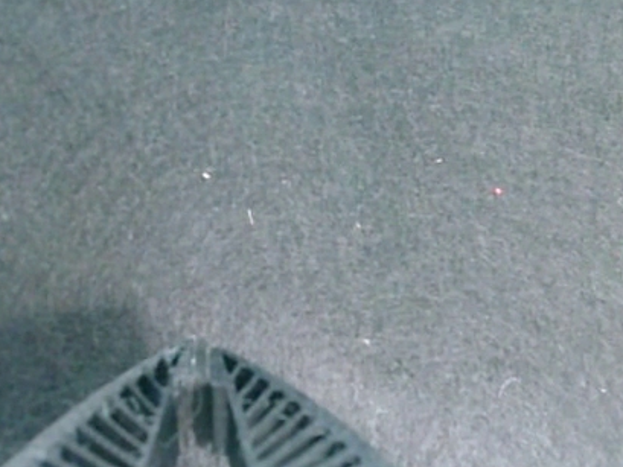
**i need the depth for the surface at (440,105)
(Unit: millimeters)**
172 mm

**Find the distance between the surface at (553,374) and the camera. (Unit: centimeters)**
16.6 cm

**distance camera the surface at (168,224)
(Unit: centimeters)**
14.6 cm

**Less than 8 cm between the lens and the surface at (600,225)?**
Nope

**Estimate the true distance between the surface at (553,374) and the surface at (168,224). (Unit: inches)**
3.8 in

